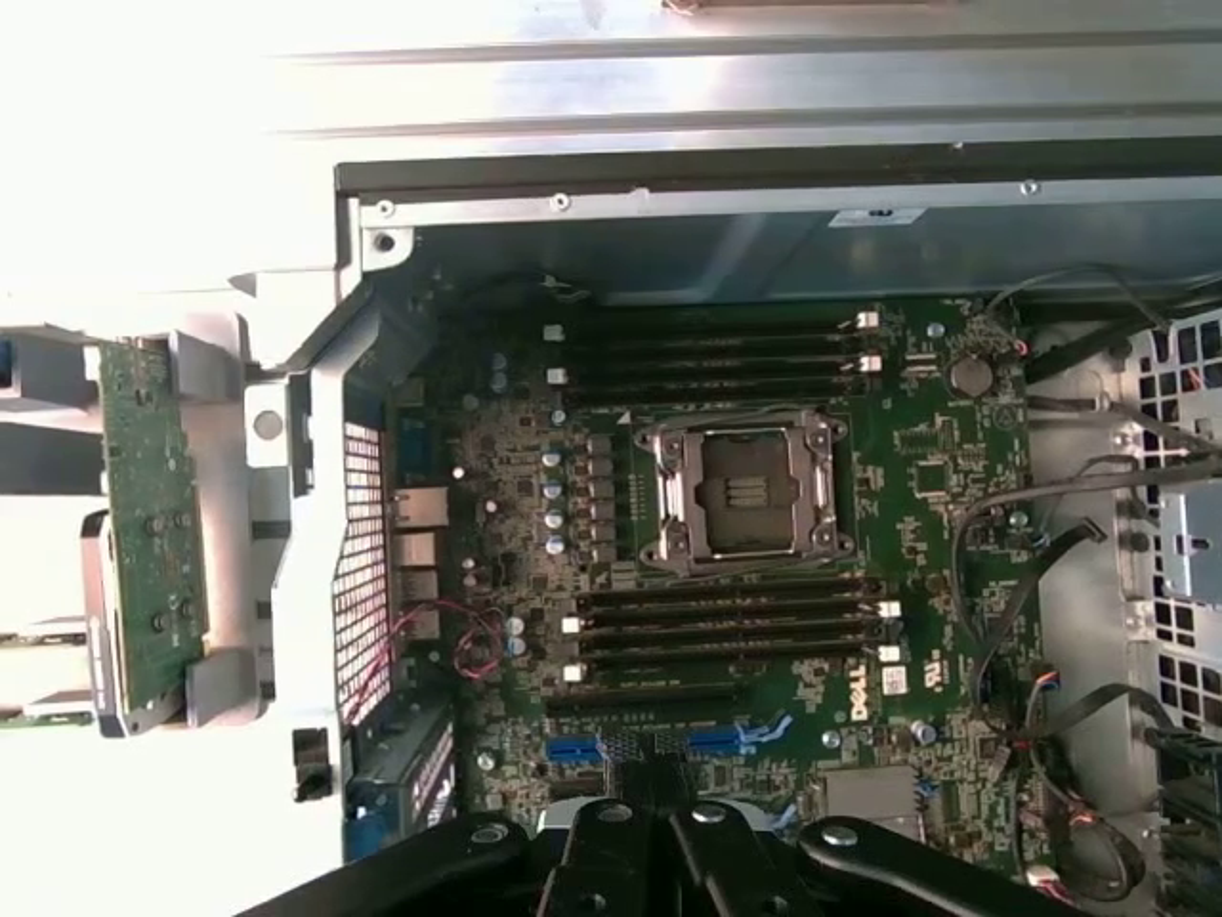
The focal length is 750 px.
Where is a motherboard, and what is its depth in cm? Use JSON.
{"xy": [900, 459], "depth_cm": 36.6}
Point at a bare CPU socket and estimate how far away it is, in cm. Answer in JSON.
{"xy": [747, 490], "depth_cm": 36.0}
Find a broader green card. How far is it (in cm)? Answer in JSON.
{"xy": [149, 518], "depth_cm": 31.2}
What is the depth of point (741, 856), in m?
0.093
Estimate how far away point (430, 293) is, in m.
0.297
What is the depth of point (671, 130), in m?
0.387
